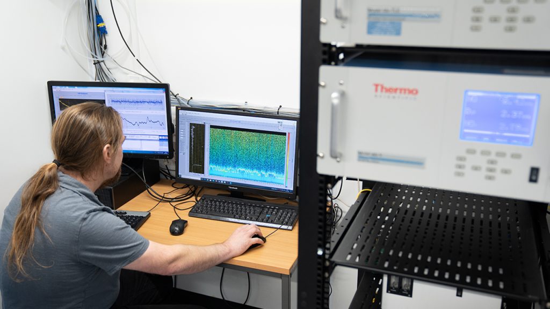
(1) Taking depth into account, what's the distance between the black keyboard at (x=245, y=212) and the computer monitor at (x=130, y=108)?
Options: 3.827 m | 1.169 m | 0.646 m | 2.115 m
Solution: 0.646 m
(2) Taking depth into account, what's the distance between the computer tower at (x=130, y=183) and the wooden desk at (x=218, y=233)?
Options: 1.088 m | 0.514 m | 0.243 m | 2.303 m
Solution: 0.514 m
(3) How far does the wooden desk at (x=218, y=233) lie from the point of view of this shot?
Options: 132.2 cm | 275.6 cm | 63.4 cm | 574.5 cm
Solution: 275.6 cm
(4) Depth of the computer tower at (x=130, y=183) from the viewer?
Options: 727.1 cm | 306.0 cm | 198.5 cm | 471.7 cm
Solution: 306.0 cm
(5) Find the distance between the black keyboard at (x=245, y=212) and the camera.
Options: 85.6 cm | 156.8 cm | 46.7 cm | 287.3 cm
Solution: 287.3 cm
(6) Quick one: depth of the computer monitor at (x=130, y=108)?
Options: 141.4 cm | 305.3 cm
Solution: 305.3 cm
